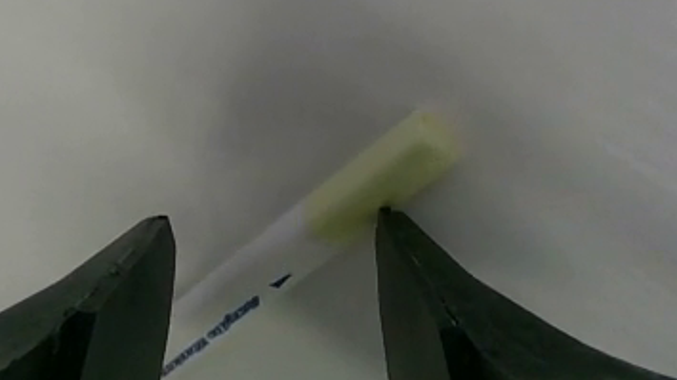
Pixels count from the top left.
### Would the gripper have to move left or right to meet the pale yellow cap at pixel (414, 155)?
Right

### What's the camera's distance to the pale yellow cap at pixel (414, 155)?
14.4 cm

